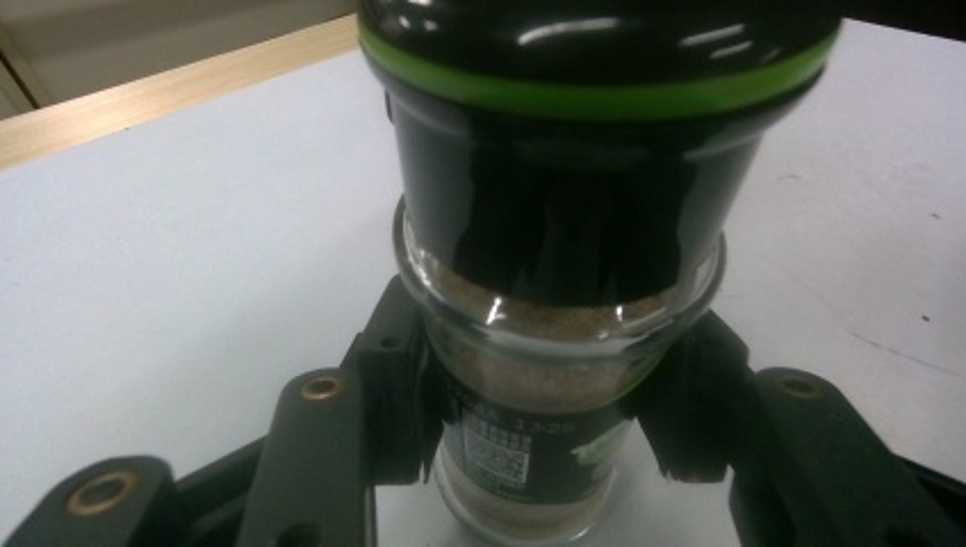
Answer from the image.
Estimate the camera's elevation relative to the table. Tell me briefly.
It's 121 mm up.
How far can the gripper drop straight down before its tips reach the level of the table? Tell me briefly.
I'd estimate 34 mm.
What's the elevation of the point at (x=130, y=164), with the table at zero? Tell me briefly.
Its height is 0 mm.
